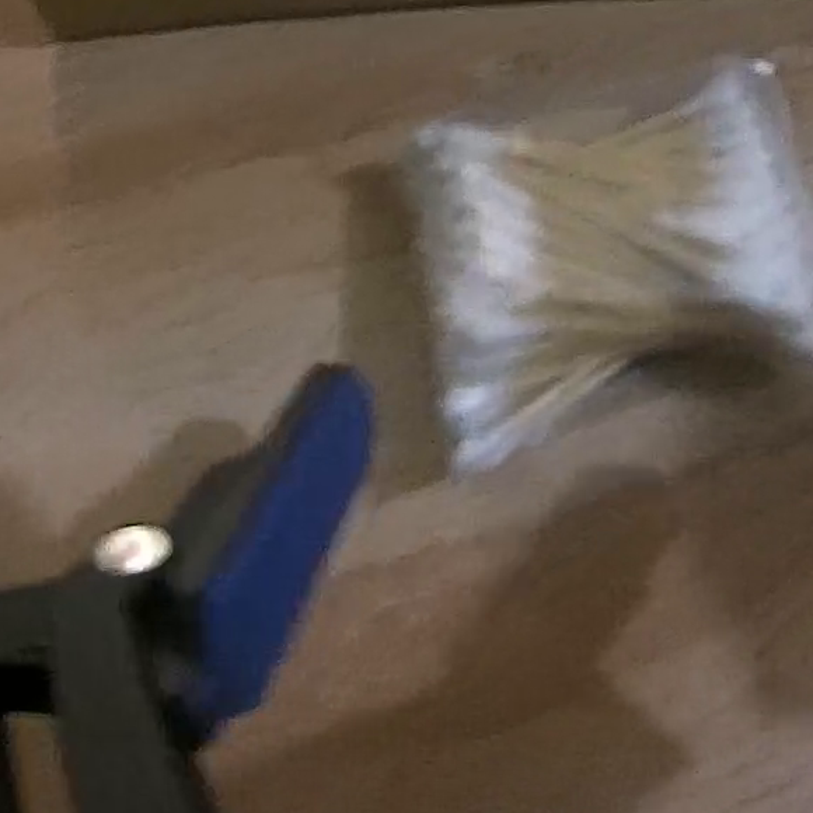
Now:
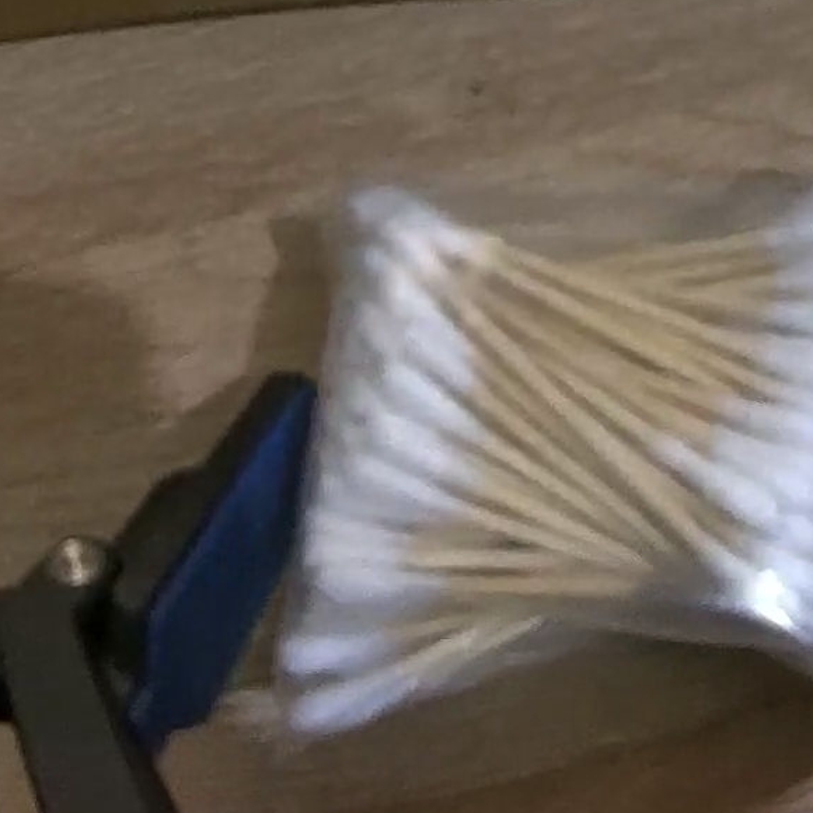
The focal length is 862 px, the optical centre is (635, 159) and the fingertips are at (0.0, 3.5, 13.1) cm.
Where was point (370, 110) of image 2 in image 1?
[442, 75]
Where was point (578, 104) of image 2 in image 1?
[593, 66]
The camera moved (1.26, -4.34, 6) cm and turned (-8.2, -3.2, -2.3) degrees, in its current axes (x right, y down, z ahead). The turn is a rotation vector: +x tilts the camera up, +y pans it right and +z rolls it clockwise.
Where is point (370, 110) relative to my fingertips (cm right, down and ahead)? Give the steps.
Same point in image 1: (442, 75)
Lens distortion: small
Without the rotation = (442, 75) rotated by (8.2, 3.2, 2.3) degrees = (494, -57)
Disparity in y = -57 - 110 = -167 px
Pixels from centre = -57 - 159 = -216 px
Depth = (focal length * move down - pixels from centre * move ahead) / disparity = (862 * (-4.34) - (-216) * 6) / (-167) = (-3741.08 - (-1296)) / (-167) = -2445.08 / (-167) = 14.6 cm
Right of the camera = (x - centre x) * depth / focal length = (370 - 635) * 14.6 / 862 = -4.5 cm
Down from the camera = (y - centre y) * depth / focal length = (110 - 159) * 14.6 / 862 = -0.8 cm
From the fingertips = (right, down, depth) - fingertips = (-4.5, -0.8, 14.6) - (0.0, 3.5, 13.1) = (-4.5, -4.3, 1.5) cm
Would the fingertips close on that exact spot? no
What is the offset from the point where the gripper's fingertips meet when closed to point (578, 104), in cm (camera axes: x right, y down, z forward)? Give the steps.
Same point in image 1: (593, 66)
Lens distortion: small
Without the rotation = (593, 66) rotated by (8.2, 3.2, 2.3) degrees = (647, -62)
Disparity in y = -62 - 104 = -166 px
Pixels from centre = -62 - 159 = -221 px
Depth = (focal length * move down - pixels from centre * move ahead) / disparity = (862 * (-4.34) - (-221) * 6) / (-166) = (-3741.08 - (-1326)) / (-166) = -2415.08 / (-166) = 14.5 cm
Right of the camera = (x - centre x) * depth / focal length = (578 - 635) * 14.5 / 862 = -1.0 cm
Down from the camera = (y - centre y) * depth / focal length = (104 - 159) * 14.5 / 862 = -0.9 cm
From the fingertips = (right, down, depth) - fingertips = (-1.0, -0.9, 14.5) - (0.0, 3.5, 13.1) = (-1.0, -4.4, 1.4) cm
Would the fingertips close on that exact spot? no
